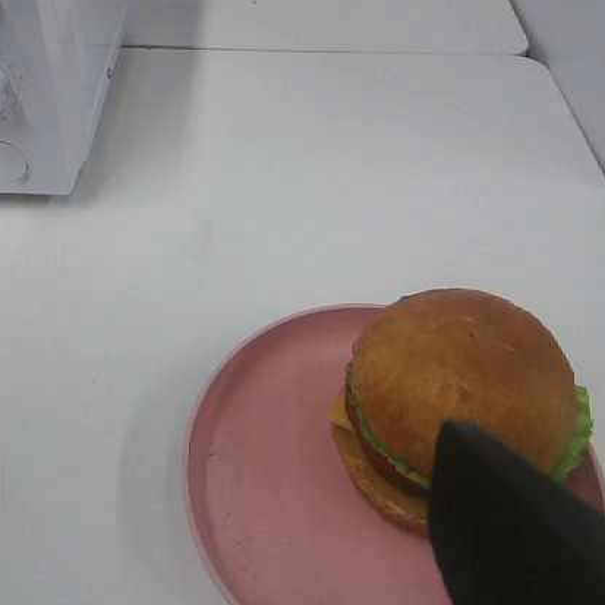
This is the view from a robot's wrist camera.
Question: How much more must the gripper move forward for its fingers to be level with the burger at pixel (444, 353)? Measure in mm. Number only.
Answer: 182

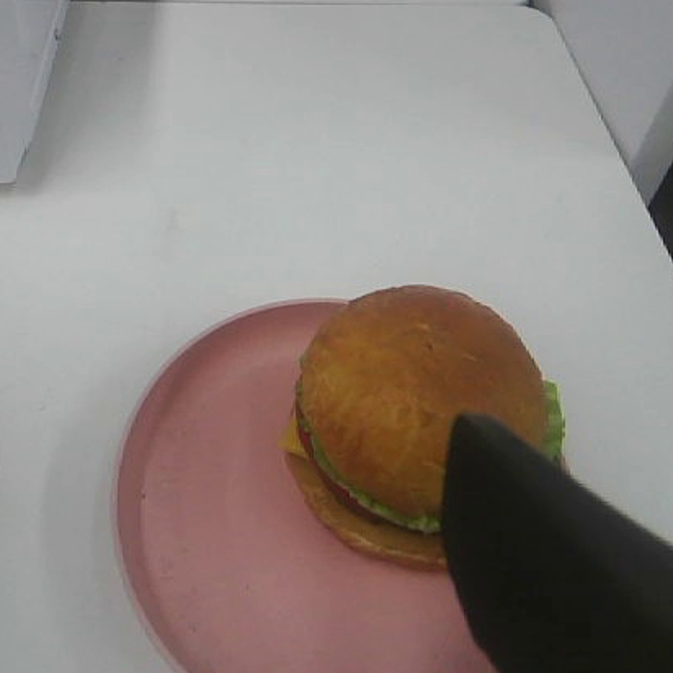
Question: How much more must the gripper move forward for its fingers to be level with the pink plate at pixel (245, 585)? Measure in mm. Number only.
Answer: 176

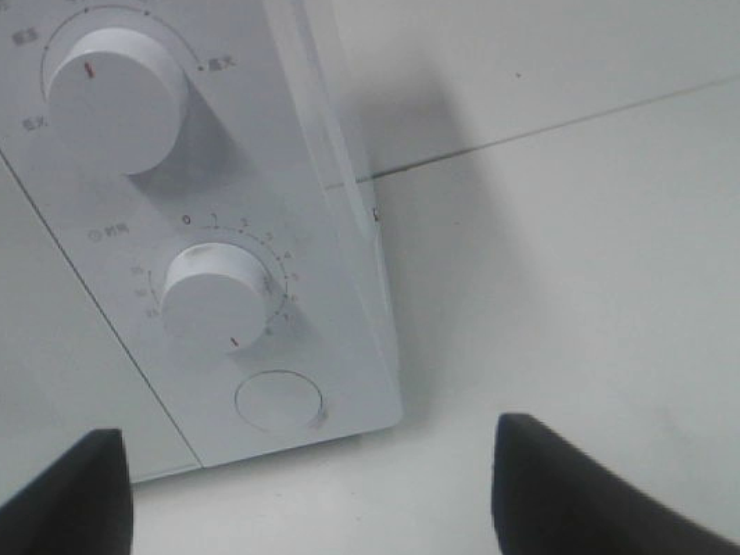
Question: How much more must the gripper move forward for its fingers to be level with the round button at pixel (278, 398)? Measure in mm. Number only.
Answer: 142

